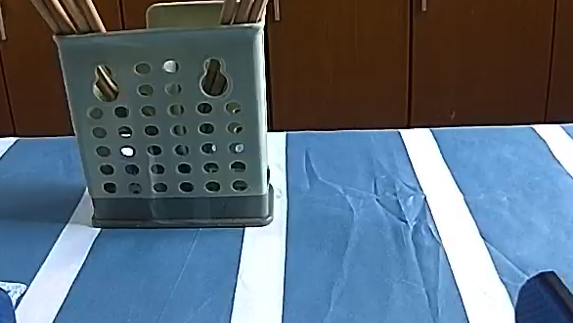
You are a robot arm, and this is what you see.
true width of the perforated green holder near <172, 151>: 0.131 meters.
the chopstick near <232, 1> depth estimate: 0.352 meters.
the chopstick near <232, 1> ↔ the perforated green holder near <172, 151> distance: 0.112 meters.
